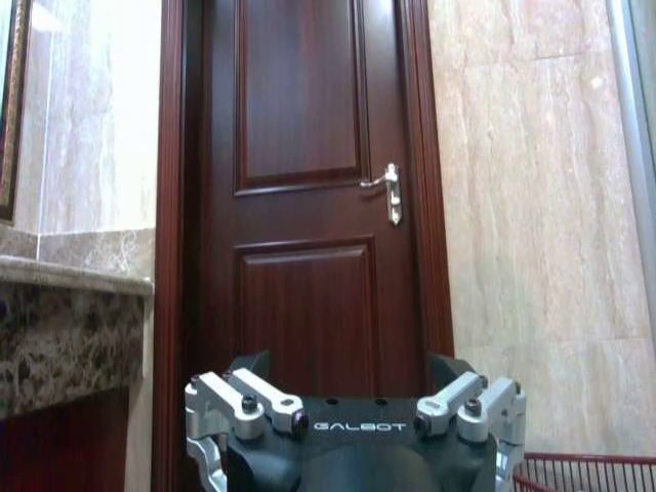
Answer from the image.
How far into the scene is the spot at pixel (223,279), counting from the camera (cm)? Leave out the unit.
108.1
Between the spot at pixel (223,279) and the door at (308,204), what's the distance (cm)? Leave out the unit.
32.6
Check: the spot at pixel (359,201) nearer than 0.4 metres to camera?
no
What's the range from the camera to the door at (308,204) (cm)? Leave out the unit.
108.5
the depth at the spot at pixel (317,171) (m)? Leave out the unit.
1.095
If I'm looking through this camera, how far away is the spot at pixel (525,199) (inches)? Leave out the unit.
36.5
